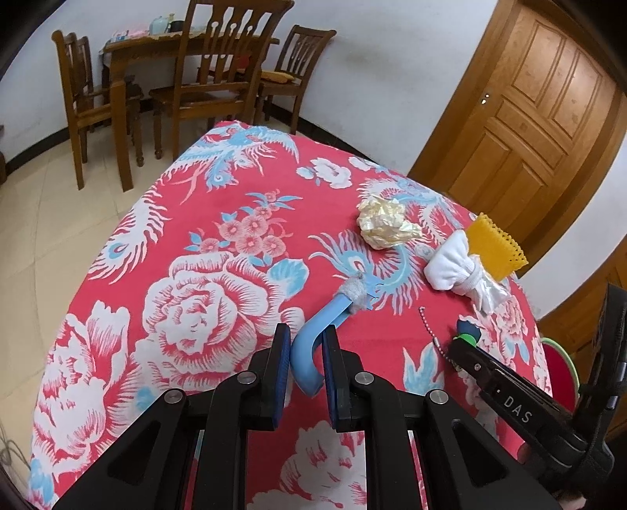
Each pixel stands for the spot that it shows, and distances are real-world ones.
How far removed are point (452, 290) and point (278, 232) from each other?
18.3cm

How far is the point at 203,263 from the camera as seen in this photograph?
0.544 ft

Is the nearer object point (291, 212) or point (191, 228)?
point (191, 228)

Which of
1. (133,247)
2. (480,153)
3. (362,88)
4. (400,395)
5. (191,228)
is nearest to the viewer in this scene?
(400,395)

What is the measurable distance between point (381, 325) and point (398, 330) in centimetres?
1.7

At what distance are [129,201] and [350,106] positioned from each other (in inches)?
57.79

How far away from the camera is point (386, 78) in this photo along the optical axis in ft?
3.643

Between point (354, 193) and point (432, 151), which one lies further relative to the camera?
point (432, 151)

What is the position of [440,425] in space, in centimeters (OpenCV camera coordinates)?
(3.9, 4.6, 5.2)

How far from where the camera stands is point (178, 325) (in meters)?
0.133

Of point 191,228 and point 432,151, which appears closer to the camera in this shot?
point 191,228

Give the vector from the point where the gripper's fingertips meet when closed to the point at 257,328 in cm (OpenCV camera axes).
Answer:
(-3.2, 0.4, 1.9)

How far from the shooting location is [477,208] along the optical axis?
1.290 m

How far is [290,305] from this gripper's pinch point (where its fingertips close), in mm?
40

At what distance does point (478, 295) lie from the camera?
0.205 meters

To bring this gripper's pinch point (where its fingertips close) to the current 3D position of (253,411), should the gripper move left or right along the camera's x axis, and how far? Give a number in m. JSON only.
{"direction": "left", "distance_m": 0.017}

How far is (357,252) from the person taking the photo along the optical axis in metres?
0.221

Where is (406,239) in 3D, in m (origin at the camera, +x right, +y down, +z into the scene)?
(0.090, -0.027, 0.210)

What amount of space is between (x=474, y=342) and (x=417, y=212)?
20.6 centimetres

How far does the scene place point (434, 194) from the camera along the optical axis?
1.277ft

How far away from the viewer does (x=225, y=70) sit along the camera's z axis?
701 mm

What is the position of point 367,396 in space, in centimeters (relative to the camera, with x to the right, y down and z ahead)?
(2.0, 4.2, 7.1)

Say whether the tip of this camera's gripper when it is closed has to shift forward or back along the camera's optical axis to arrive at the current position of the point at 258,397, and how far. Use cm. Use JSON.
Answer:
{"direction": "back", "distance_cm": 5.9}

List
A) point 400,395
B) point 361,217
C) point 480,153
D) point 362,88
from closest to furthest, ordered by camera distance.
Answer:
point 400,395
point 361,217
point 480,153
point 362,88

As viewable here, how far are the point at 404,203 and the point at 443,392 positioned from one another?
300 millimetres

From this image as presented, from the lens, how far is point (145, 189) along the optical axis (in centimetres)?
93.7

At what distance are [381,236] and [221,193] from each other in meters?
0.156
